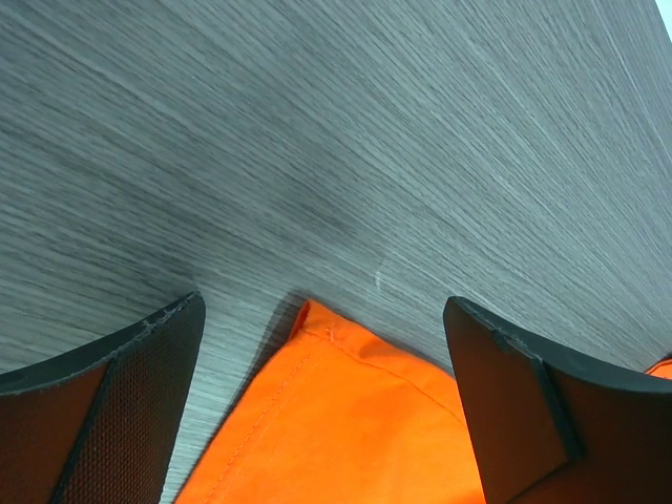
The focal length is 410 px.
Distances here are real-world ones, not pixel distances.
[INFO] Distance (the point at (445, 86), the point at (38, 372)): 179 mm
[INFO] viewer distance to the point at (437, 105): 185 mm
[INFO] estimated depth of the point at (38, 372): 78 mm
[INFO] point-to-point distance the point at (501, 268)–the point at (567, 91): 104 mm
